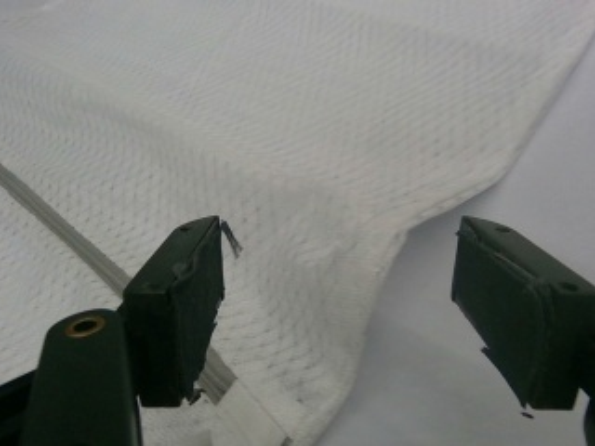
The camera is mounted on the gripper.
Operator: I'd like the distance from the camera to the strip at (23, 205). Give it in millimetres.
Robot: 224 mm
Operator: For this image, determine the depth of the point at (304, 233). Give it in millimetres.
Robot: 176 mm
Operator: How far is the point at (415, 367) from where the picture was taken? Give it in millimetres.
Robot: 145 mm
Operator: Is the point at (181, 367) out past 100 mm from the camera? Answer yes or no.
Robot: no
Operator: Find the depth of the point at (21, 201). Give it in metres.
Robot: 0.225 m
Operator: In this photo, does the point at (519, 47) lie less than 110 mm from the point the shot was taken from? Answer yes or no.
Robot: no
